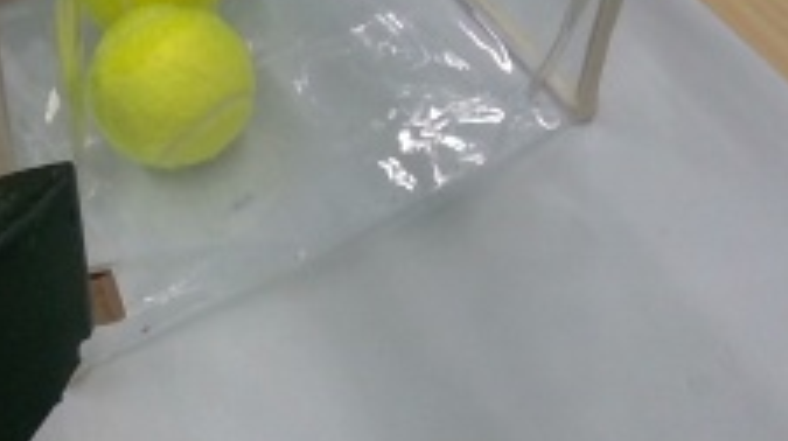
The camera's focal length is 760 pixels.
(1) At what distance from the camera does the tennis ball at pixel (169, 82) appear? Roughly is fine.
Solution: 11 inches
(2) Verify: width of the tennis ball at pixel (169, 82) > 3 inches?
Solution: no
